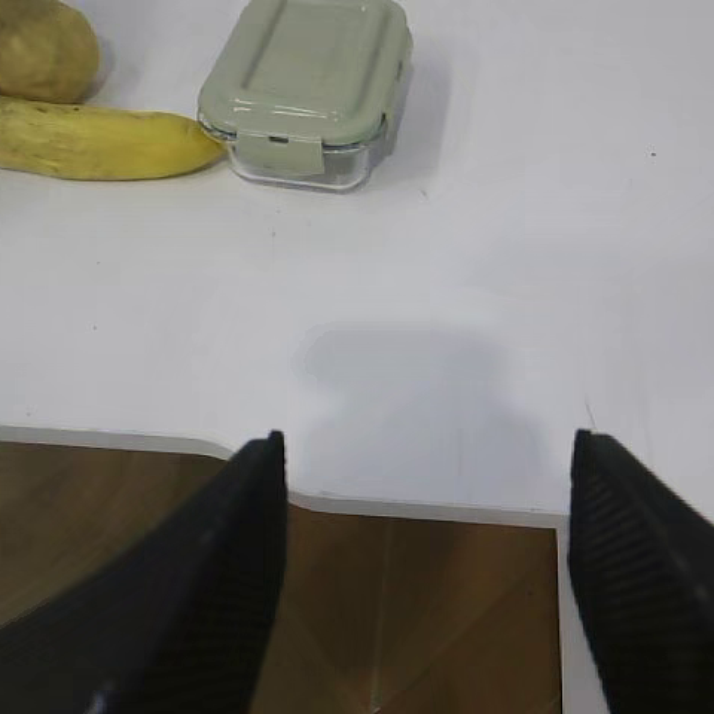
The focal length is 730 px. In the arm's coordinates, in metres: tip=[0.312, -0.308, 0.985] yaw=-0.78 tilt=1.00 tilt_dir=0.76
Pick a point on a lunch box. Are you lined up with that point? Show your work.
Lunch box: pixel (307, 85)
Spot straight below the gripper: (396, 664)
Error right in the picture ≈ -0.053 m
Error up in the picture ≈ 0.282 m
Picture right, in the arm's axes = (cos(yaw), sin(yaw)) = (cos(-0.78), sin(-0.78)) = (0.711, -0.703)
Picture up, in the arm's axes = (-sin(yaw), cos(yaw)) = (0.703, 0.711)
Move = error right · picture right + error up · picture up = -0.053 · (0.711, -0.703) + 0.282 · (0.703, 0.711) = (0.161, 0.238) m
Goal = tip + move = (0.312, -0.308) + (0.161, 0.238) = (0.473, -0.070) m
Distance to move = √(0.161² + 0.238²) = 0.287 m
Lined up (within 0.02 m)? 0.287 ≥ 0.02, so no
